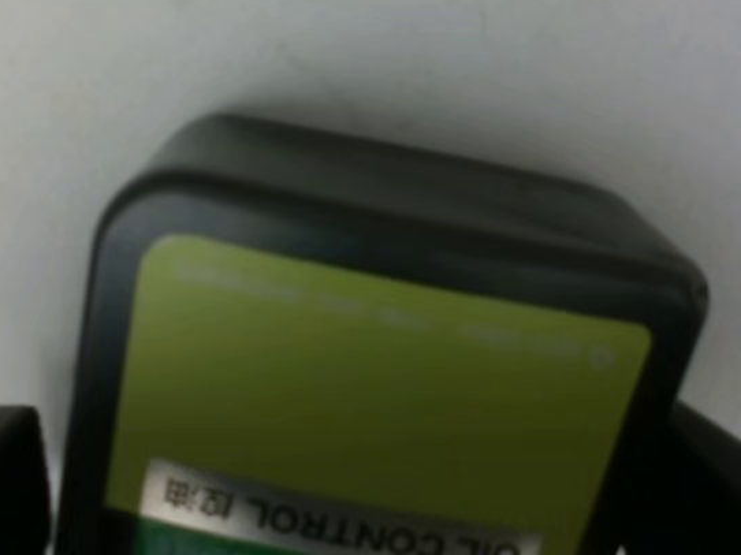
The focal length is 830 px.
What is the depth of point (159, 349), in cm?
8.8
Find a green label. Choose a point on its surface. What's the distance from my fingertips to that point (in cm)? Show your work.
Where the fingertips would meet: pixel (324, 436), depth ≈ 12.0 cm
Green label: pixel (320, 380), depth ≈ 8.8 cm
Forward = object depth − fingertip depth = 8.8 − 12.0 = -3.2 cm
Right of the fingertips ≈ -0.1 cm
Down from the fingertips ≈ -1.4 cm
Total distance = √(forward² + right² + down²) = √((-3.2)² + (-0.1)² + (-1.4)²) = 3.5 cm
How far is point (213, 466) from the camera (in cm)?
9.1
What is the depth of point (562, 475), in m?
0.091
